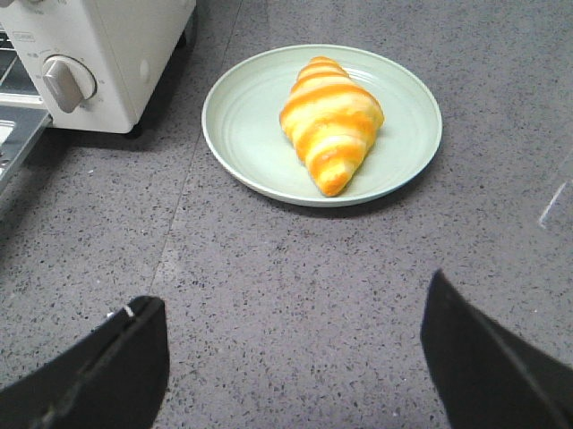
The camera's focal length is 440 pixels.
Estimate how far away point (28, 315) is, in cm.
28.5
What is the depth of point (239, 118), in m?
0.39
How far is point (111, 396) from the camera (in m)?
0.09
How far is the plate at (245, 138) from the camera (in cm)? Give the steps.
Real span ≈ 19.1 cm
Opposite edges: (202, 126), (440, 126)
Apparent span = 440 − 202 = 238 px
Distance from the camera = focal length × real span / apparent span = 440 × 19.1 / 238 = 35.3 cm
